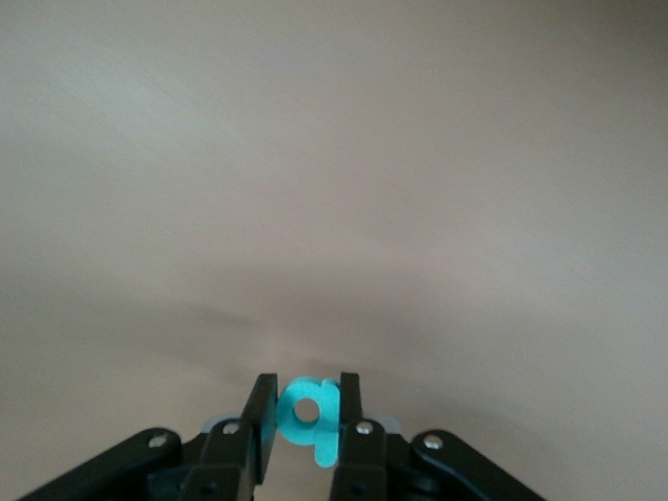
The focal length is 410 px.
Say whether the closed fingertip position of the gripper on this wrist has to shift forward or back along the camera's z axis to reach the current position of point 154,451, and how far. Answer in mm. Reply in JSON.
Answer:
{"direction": "back", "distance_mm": 59}

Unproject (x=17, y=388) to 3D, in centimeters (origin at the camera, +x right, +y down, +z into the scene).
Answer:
(-16.6, 7.1, 20.8)

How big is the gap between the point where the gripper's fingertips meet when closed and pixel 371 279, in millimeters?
80

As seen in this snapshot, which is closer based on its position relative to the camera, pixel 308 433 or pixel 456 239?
pixel 308 433

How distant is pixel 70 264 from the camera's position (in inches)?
8.08

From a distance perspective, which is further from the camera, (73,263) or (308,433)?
(73,263)

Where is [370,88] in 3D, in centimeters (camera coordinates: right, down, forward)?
(1.8, -8.7, 21.3)

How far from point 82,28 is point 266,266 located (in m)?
0.15

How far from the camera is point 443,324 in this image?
0.753 feet

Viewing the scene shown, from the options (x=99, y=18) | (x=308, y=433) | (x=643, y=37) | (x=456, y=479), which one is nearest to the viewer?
(x=456, y=479)

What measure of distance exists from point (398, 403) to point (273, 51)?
20.3 centimetres

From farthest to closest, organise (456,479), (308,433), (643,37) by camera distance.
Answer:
(643,37)
(308,433)
(456,479)

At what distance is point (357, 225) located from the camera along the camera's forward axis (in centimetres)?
21.9

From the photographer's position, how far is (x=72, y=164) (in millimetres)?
201

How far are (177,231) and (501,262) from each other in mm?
178

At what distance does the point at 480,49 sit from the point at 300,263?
0.497ft

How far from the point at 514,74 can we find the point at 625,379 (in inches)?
7.68

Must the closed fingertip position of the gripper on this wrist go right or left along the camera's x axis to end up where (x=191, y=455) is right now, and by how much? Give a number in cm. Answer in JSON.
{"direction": "left", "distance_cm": 3.0}

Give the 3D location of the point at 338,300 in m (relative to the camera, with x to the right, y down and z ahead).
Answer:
(0.001, 0.026, 0.222)

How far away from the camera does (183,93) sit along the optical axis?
0.667ft

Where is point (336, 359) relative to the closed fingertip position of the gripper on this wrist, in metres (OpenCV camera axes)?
(0.011, 0.000, 0.061)

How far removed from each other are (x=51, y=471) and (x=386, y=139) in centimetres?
25.2

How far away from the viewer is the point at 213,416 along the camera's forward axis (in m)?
0.22

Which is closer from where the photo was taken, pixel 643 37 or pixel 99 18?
pixel 99 18

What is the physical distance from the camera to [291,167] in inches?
8.36

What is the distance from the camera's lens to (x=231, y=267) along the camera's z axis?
0.21 m

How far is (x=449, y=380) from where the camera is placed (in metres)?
0.23
